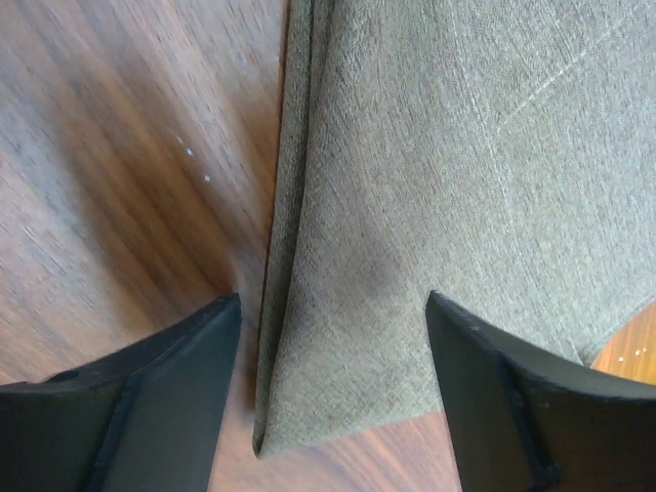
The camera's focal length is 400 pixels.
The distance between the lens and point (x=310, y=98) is 13.0cm.
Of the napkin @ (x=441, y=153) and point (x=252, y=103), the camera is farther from the napkin @ (x=441, y=153).
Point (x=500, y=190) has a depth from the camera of 17.8cm.
